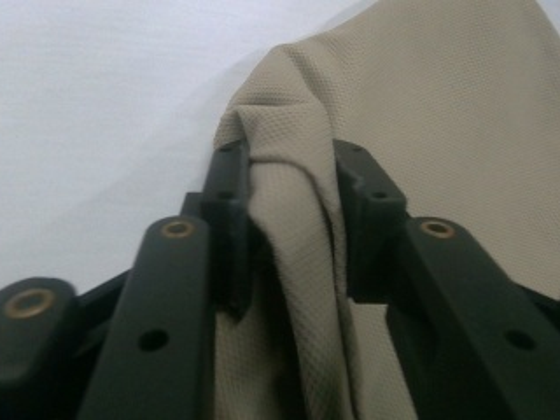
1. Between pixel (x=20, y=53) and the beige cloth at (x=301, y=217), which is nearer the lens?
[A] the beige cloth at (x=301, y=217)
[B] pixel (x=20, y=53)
A
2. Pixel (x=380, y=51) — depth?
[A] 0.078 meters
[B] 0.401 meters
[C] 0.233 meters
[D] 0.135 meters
D
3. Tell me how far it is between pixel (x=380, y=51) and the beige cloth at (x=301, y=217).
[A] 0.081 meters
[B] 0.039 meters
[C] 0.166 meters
A
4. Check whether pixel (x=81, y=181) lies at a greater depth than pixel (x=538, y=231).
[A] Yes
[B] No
B
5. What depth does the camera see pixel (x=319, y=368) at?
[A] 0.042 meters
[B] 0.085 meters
B
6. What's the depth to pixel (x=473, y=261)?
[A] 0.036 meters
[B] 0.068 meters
B
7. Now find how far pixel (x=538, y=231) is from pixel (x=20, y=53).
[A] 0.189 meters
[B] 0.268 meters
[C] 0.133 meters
A
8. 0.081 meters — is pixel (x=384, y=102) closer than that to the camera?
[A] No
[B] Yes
A
